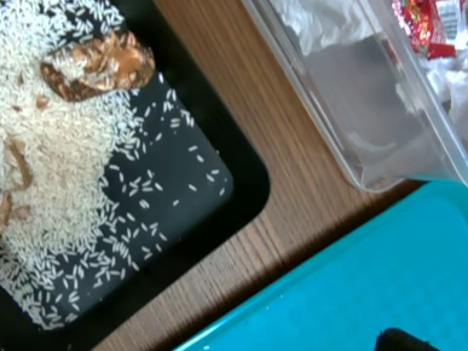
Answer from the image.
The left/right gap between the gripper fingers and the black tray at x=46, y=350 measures 9 cm to the left.
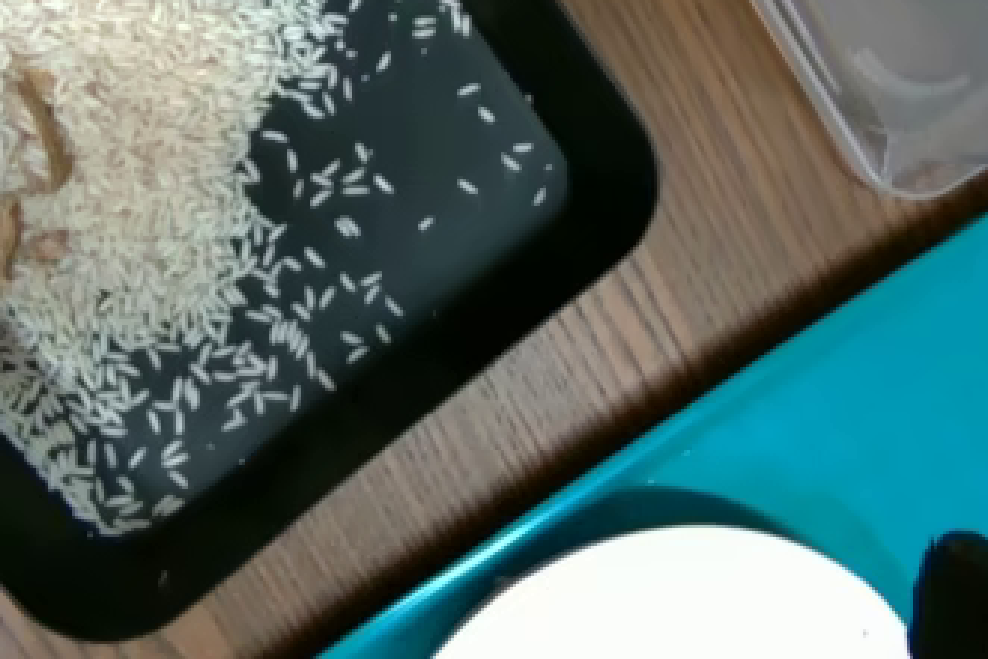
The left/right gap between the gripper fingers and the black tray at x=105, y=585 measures 9 cm to the left.
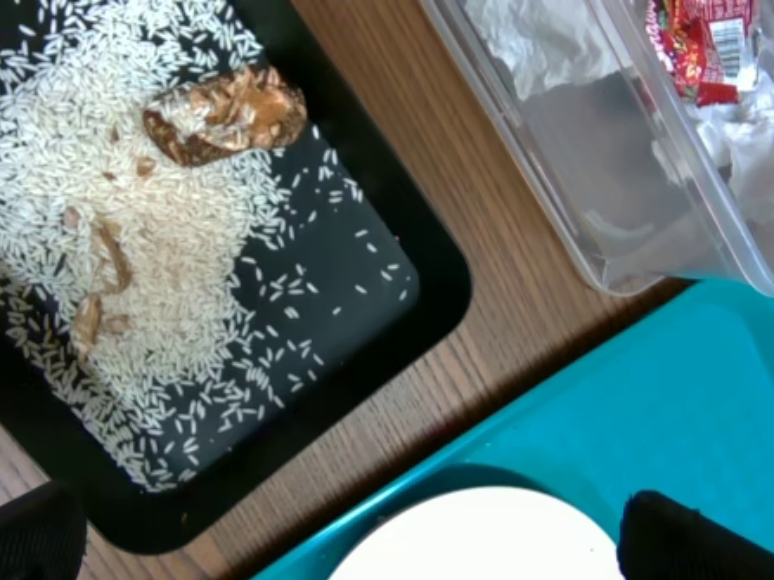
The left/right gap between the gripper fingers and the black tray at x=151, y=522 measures 9 cm to the left.
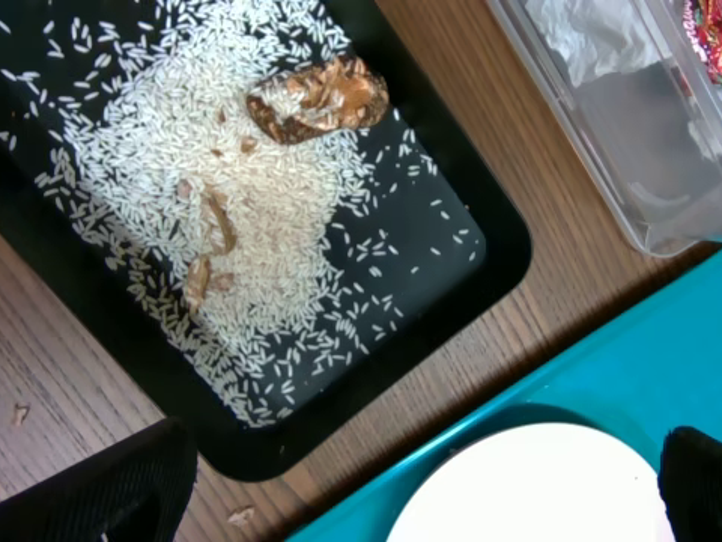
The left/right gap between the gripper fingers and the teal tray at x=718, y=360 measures 19 cm to the right.
